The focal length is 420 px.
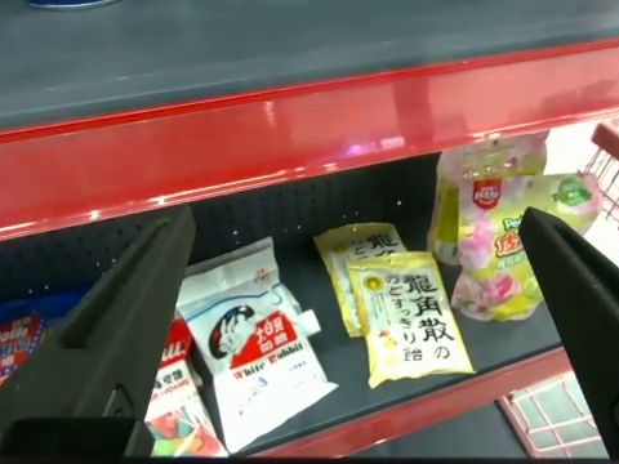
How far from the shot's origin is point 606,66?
0.216 m

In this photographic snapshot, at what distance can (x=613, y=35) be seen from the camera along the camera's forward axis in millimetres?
215

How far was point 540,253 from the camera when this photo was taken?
0.116 meters

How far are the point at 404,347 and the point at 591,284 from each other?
45.6 centimetres

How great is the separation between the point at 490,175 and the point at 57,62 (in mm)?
487

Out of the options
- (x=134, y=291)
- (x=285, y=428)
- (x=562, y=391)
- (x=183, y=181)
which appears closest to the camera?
(x=134, y=291)

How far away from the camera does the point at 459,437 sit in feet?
2.760

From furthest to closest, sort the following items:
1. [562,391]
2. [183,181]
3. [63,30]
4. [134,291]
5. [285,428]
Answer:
1. [562,391]
2. [285,428]
3. [63,30]
4. [183,181]
5. [134,291]

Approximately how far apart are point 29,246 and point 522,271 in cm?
62.7

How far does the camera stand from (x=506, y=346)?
1.801 ft

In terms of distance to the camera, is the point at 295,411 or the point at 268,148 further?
the point at 295,411

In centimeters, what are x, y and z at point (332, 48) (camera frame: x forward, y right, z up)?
(20.0, 1.1, 8.6)

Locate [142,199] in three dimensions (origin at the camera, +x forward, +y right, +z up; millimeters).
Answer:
(183, -70, 14)

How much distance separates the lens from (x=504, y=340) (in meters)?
0.554

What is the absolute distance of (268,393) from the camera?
490 millimetres

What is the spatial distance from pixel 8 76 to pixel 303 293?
461mm

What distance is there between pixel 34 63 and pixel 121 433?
208 millimetres

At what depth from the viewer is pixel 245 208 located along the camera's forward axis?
0.613 m

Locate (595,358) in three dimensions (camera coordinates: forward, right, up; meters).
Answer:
(0.090, 0.063, -0.028)

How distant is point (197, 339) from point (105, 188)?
37.7 cm

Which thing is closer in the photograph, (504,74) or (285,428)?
(504,74)

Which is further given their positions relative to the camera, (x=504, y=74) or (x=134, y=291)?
(x=504, y=74)

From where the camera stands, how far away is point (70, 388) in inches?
2.82
